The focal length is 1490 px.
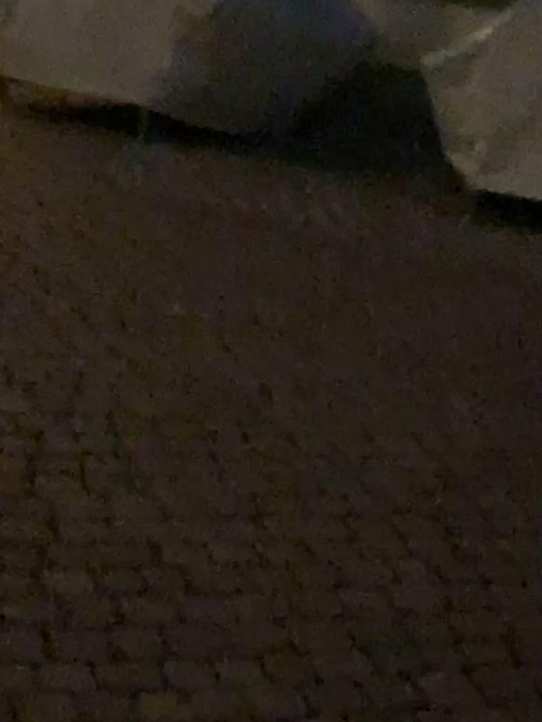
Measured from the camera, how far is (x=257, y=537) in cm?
298

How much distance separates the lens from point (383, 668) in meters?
2.54

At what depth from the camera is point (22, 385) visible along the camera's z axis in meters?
3.60

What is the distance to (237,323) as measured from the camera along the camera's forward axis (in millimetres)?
4357

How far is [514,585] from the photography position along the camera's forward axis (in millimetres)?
2919

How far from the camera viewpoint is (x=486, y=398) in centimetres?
408

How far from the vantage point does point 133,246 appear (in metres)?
4.83
